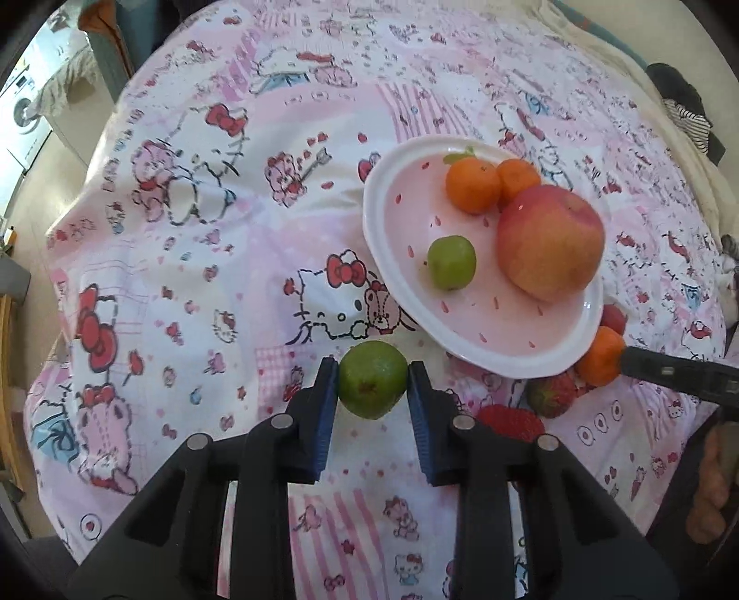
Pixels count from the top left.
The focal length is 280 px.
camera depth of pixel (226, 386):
13.3 cm
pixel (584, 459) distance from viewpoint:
13.5 cm
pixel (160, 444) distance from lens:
10.4 cm
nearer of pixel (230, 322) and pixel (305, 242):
pixel (230, 322)
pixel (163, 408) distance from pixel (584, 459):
27.3 cm
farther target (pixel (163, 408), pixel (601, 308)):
pixel (601, 308)
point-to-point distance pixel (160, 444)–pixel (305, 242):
14.6 cm
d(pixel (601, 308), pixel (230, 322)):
25.3 cm
